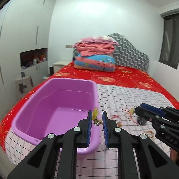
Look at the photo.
In terms of distance to the camera, between the pink checked sheet at <131, 99> and the small yellow flower charm at <95, 113> the larger belongs to the pink checked sheet.
The 3D distance between the purple tub at <53, 104> and the small yellow flower charm at <95, 113> comes to 39.1cm.
Seen from the camera, of the point at <153, 69> and the purple tub at <53, 104> the further one is the point at <153, 69>.
The camera sees the point at <96, 25> at a depth of 159.9cm.
Out of the point at <108, 144> and the point at <95, 30>, closest to the camera is the point at <108, 144>.
The distance from the camera to the point at <129, 28> is 147.3cm.
Comparing how far the point at <89, 29> and the point at <159, 91> are from the camera, the farther is the point at <89, 29>.
The direct distance between the pink checked sheet at <131, 99> and the point at <95, 30> works out to 182.5cm.
